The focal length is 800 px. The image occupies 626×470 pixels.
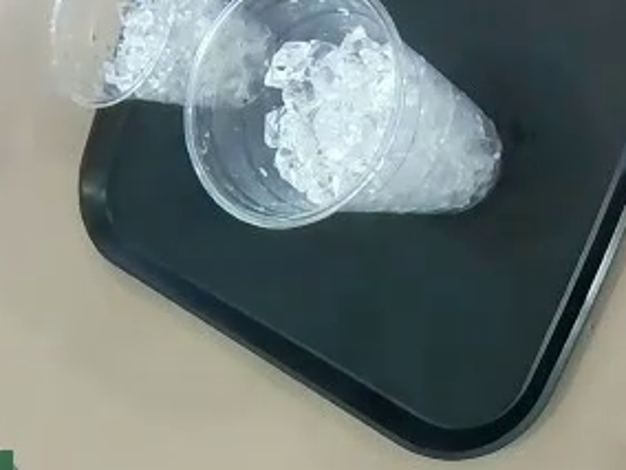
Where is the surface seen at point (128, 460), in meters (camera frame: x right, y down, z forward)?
(-0.123, 0.151, 0.506)

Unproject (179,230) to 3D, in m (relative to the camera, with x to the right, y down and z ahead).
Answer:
(-0.083, -0.003, 0.491)

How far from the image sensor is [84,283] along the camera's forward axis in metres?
0.535

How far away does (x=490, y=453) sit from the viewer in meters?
0.362

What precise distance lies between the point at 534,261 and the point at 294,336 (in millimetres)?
144

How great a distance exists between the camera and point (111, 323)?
520mm

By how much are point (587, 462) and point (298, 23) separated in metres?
0.236

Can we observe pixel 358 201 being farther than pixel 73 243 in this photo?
No

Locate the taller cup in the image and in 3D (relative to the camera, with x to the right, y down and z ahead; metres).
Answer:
[336,113], at (0.009, -0.047, 0.305)

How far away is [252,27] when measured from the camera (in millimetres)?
294

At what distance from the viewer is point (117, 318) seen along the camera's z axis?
1.694 ft

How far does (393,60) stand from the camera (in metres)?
0.255

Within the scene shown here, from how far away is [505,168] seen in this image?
38.1 cm

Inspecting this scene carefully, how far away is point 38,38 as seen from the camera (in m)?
0.576

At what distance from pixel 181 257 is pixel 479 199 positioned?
7.81 inches

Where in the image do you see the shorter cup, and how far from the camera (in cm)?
(137, 23), 41.6 cm

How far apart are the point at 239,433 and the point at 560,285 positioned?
0.693 feet

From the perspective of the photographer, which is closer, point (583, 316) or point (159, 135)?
point (583, 316)

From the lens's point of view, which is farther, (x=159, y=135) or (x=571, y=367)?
(x=159, y=135)
